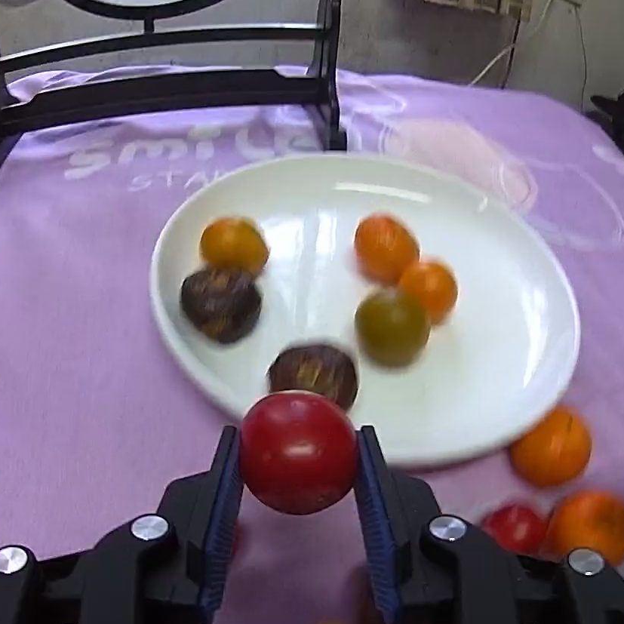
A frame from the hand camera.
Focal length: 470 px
From this photo, how wide is the red tomato? Answer: Approx. 3 centimeters.
camera to the white plate distance pls Answer: Approx. 28 centimeters.
